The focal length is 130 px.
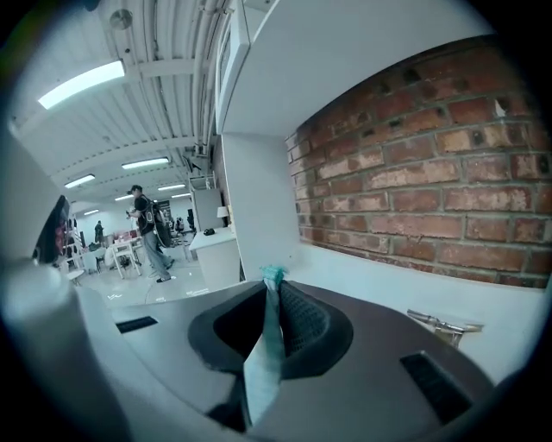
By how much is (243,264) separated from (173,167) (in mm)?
4297

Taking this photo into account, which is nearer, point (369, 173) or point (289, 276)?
point (369, 173)

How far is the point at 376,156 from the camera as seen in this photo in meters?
0.264

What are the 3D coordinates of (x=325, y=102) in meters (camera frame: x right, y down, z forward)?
(0.136, -0.313, 0.270)

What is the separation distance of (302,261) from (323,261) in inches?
4.15

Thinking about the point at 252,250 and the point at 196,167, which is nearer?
the point at 252,250

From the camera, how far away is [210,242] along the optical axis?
1.203m

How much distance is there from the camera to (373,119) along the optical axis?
238 mm

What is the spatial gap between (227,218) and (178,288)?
4.843 feet

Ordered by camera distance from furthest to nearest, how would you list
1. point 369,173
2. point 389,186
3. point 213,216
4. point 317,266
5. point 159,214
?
point 159,214 → point 213,216 → point 317,266 → point 369,173 → point 389,186

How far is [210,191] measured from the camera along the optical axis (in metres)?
2.359

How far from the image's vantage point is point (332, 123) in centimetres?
34.2

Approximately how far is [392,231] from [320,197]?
263mm

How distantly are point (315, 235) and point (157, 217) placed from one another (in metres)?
4.115

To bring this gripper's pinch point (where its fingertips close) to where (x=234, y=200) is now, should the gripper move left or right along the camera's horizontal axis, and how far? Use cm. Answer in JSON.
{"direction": "left", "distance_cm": 11.9}

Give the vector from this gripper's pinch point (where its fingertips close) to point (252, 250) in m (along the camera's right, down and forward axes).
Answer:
(-0.069, 0.056, 0.306)

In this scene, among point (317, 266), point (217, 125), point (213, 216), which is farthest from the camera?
point (213, 216)

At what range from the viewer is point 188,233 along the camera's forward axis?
10.525 feet

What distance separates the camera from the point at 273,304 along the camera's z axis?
3.70 inches

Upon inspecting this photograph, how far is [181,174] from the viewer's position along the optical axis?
3260mm

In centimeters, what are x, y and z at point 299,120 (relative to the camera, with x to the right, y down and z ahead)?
(7.8, -31.3, 35.8)

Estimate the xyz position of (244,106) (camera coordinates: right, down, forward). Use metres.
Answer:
(-0.078, -0.279, 0.264)

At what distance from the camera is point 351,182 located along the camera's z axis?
0.344 meters

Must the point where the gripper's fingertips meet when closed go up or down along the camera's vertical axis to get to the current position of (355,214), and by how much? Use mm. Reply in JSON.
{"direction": "up", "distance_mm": 62}

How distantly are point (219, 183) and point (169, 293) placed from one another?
7.375 ft

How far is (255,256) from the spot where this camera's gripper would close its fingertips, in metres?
0.328

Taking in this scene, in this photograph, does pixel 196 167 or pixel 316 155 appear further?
pixel 196 167
